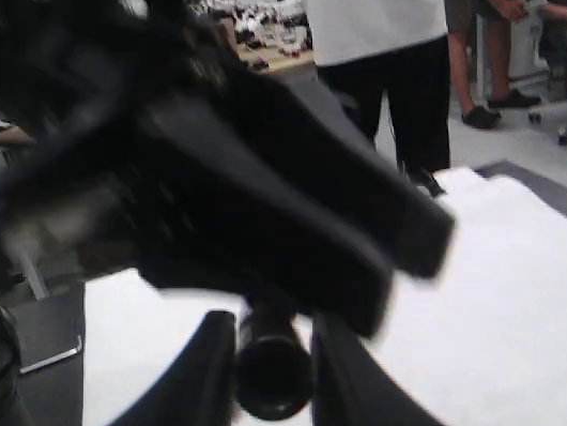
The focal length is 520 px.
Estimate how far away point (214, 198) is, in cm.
15.2
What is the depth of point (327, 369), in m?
0.10
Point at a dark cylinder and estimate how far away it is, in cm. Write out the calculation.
Position in the image: (272, 377)
Edge pixels: (235, 363), (311, 363)
Span in the image = 311 - 235 = 76 px
Actual span ≈ 1.6 cm
Depth = focal length * actual span / span in the image = 520 * 1.6 / 76 = 10.9 cm
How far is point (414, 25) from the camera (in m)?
1.37
